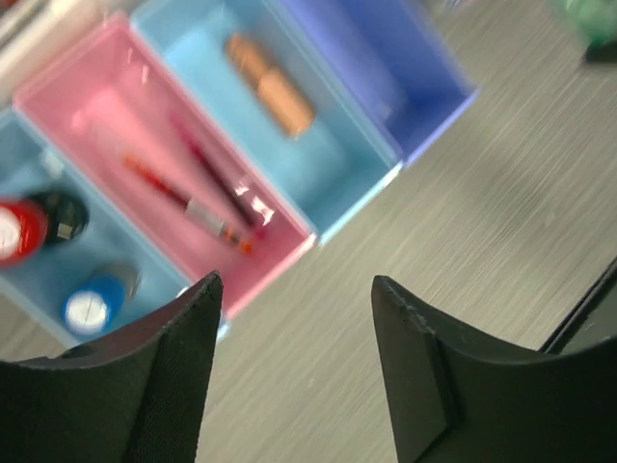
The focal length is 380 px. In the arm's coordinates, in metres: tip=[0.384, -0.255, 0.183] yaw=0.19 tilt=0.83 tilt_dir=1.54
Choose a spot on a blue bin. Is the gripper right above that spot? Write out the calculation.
Blue bin: pixel (329, 173)
Spot straight below the gripper: (257, 242)
Offset right in the image ~ 0.059 m
Offset up in the image ~ 0.055 m
Image right, in the arm's axes = (cos(yaw), sin(yaw)) = (cos(0.19), sin(0.19)) = (0.982, 0.189)
Image up, in the arm's axes = (-sin(yaw), cos(yaw)) = (-0.189, 0.982)
Move = offset right * image right + offset up * image up = 0.059 * (0.982, 0.189) + 0.055 * (-0.189, 0.982) = (0.048, 0.065) m
Goal = tip + move = (0.384, -0.255) + (0.048, 0.065) = (0.432, -0.190) m
Distance to move = sqrt(0.048**2 + 0.065**2) = 0.081 m
Lined up (within 0.02 m)? 0.081 >= 0.02, so no
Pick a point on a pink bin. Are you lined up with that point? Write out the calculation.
Pink bin: pixel (103, 103)
Spot straight below the gripper: (257, 242)
Offset right in the image ~ -0.108 m
Offset up in the image ~ 0.101 m
Image right, in the arm's axes = (cos(yaw), sin(yaw)) = (cos(0.19), sin(0.19)) = (0.982, 0.189)
Image up, in the arm's axes = (-sin(yaw), cos(yaw)) = (-0.189, 0.982)
Move = offset right * image right + offset up * image up = -0.108 * (0.982, 0.189) + 0.101 * (-0.189, 0.982) = (-0.125, 0.079) m
Goal = tip + move = (0.384, -0.255) + (-0.125, 0.079) = (0.259, -0.176) m
Distance to move = sqrt((-0.125)**2 + 0.079**2) = 0.148 m
Lined up (within 0.02 m)? 0.148 >= 0.02, so no
